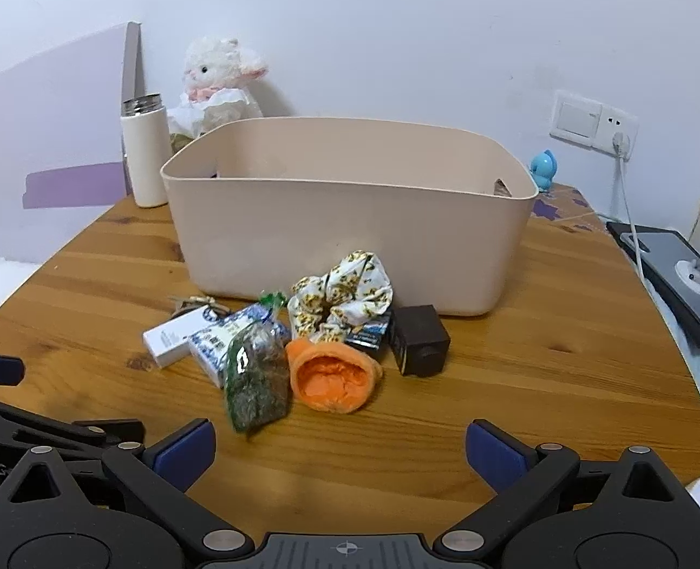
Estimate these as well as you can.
How far back from the lens is the spot at pixel column 329, row 378? I need it in inches. Roughly is fine. Answer in a sentence.
=> Its depth is about 10 inches.
Is the camera more than 6 inches away from the spot at pixel column 234, row 234? Write 1 for yes and 0 for no.
=> 1
Which one is closer up, the spot at pixel column 19, row 376 or the spot at pixel column 51, row 137? Answer in a sentence.
=> The spot at pixel column 19, row 376 is closer.
Is the spot at pixel column 234, row 369 more than 4.7 inches from where the picture was taken? Write 1 for yes and 0 for no.
=> 1
Which of the spot at pixel column 656, row 515 or the spot at pixel column 175, row 292 is the shorter distance from the camera? Tell me briefly.
=> Going with the spot at pixel column 656, row 515.
